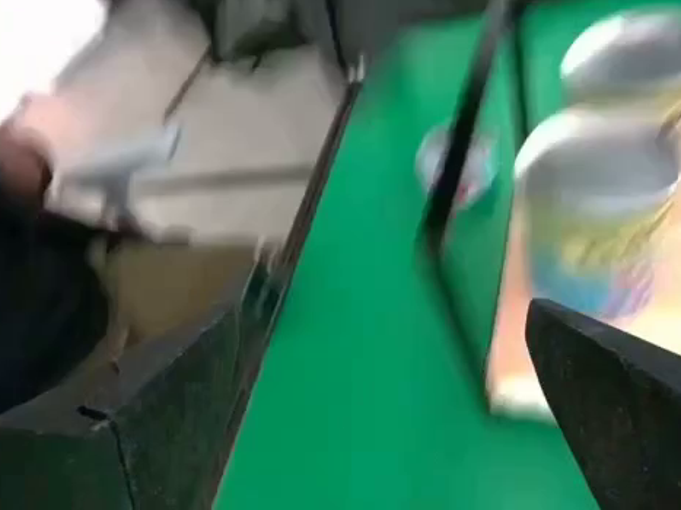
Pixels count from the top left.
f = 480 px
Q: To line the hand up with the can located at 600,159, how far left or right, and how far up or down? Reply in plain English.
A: The offset is 4.0 inches right and 0.7 inches up.
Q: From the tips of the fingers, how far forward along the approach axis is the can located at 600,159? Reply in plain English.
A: I'd say 4.6 inches.
